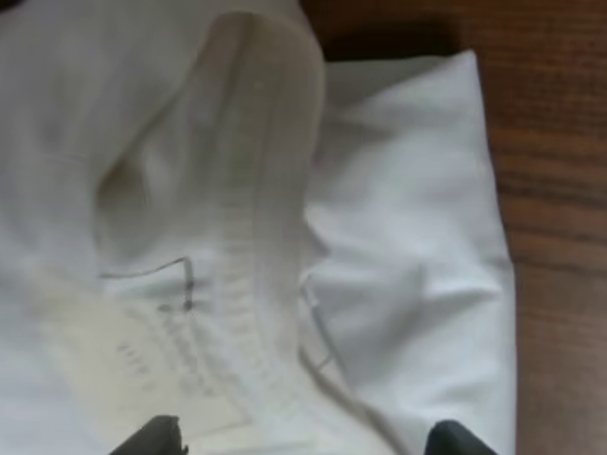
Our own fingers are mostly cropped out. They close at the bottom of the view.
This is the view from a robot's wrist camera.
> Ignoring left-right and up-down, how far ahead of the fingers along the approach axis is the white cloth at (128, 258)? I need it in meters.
About 0.05 meters, forward only.
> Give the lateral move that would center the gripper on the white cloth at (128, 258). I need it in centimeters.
Close to 4 centimeters to the left.
